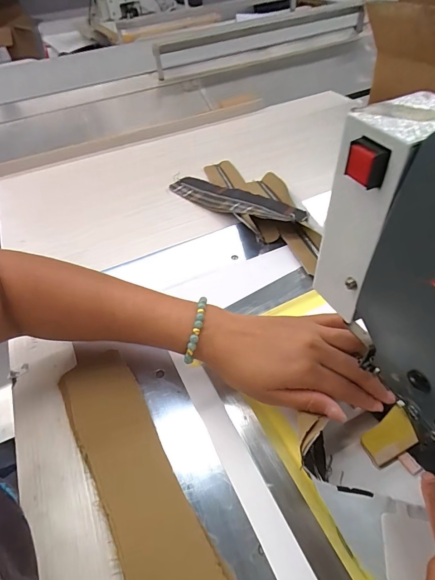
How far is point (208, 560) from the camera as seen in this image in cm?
24.6

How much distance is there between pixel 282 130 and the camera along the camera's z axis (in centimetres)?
74.4

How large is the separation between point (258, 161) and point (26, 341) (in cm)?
51.1

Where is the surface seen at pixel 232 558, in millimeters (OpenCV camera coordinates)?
(11, 195, 253)

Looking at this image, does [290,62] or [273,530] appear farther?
[290,62]

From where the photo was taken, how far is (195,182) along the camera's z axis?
2.046 ft

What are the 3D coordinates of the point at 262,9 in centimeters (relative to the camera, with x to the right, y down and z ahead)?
(21.9, -137.4, 172.7)

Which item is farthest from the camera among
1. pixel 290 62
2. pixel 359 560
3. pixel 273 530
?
pixel 290 62

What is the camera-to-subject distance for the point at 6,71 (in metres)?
1.46

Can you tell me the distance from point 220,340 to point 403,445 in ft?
0.57

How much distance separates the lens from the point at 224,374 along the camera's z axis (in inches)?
11.89

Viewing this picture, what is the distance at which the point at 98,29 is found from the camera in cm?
202.0

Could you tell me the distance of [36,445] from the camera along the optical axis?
326mm

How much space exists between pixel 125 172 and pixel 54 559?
60.9 cm

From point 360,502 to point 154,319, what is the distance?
0.676 feet

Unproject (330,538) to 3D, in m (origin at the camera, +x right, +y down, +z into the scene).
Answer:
(0.084, 0.185, 0.259)

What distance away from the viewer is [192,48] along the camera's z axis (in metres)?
1.07

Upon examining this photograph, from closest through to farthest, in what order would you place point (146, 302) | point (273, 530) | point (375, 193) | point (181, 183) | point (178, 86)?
point (375, 193) < point (273, 530) < point (146, 302) < point (181, 183) < point (178, 86)

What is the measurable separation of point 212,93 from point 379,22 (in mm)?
545

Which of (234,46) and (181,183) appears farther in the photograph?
(234,46)

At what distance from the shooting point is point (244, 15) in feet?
5.60

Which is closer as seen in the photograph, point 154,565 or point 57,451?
point 154,565

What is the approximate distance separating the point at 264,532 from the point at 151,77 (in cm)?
117.3
